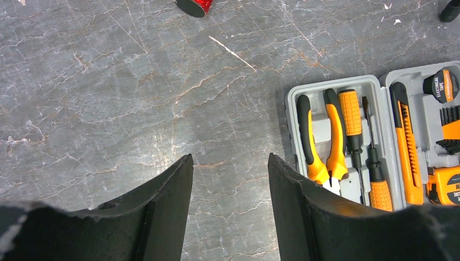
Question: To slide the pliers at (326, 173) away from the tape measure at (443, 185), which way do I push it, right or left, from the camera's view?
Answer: Left

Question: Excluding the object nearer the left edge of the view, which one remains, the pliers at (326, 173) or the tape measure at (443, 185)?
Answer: The tape measure

